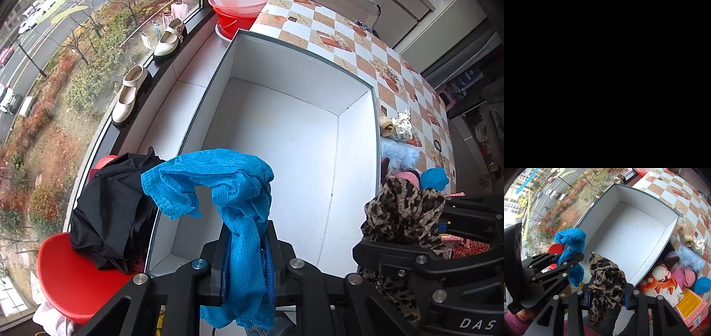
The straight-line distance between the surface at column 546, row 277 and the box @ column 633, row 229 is 25.9cm.
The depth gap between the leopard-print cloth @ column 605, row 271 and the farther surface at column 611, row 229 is 19.9cm.
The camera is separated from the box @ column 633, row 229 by 24.7cm.
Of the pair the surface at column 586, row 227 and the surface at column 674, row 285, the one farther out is the surface at column 586, row 227.
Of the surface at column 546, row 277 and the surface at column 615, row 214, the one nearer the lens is the surface at column 546, row 277.
